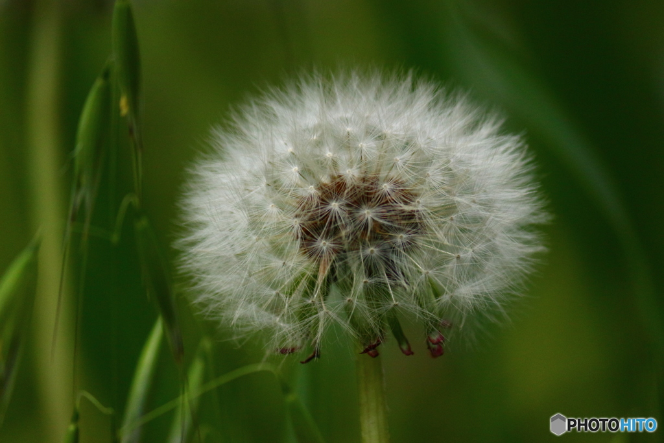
[request] How far is the point at x=99, y=109 from me, looking through this camera?
[reply] 0.07 m
[request] depth of the brown center of seed head at x=360, y=223
[reply] 0.08 m
[request] quick q: the point at x=490, y=253 under 0.04 m from the cam? Yes or no?
[reply] no
[request] What is the depth value of the point at x=372, y=224?
[reply] 0.08 m
